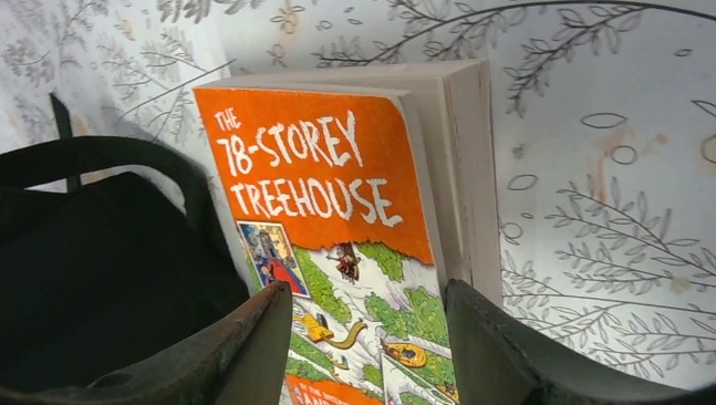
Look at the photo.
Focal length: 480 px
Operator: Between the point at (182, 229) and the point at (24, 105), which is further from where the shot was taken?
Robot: The point at (24, 105)
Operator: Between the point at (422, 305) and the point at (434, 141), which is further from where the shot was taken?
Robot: The point at (422, 305)
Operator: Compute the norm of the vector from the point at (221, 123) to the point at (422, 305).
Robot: About 3.7in
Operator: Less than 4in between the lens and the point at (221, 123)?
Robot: Nope
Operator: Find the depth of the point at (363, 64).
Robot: About 7.0in
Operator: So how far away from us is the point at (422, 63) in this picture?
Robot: About 6.2in
